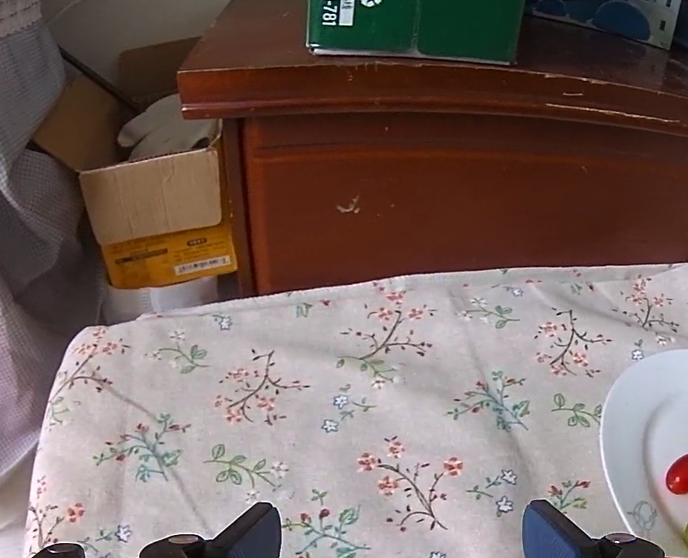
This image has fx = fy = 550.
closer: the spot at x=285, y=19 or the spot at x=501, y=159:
The spot at x=501, y=159.
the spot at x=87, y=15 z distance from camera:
61 cm.
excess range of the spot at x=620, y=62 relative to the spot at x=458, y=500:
10 cm.
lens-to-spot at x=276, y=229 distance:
36 cm.
